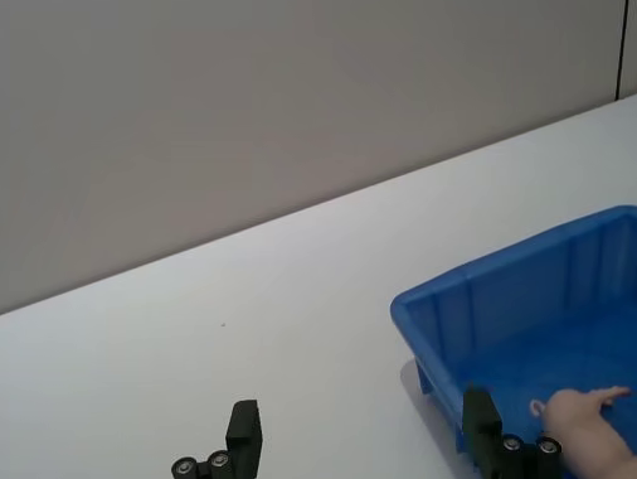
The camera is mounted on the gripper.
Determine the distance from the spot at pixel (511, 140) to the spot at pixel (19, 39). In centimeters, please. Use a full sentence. The distance from the spot at pixel (511, 140) to the spot at pixel (19, 39) is 48.3 centimeters.
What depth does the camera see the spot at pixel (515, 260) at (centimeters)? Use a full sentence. Along the camera's viewing axis, the spot at pixel (515, 260) is 30.0 centimeters out.
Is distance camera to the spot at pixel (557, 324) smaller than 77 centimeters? Yes.
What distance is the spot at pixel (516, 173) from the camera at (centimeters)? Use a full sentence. From where the picture was taken, the spot at pixel (516, 173) is about 50.1 centimeters away.
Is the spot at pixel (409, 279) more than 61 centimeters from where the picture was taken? No.
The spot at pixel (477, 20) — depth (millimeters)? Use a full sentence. Along the camera's viewing axis, the spot at pixel (477, 20) is 490 millimeters out.
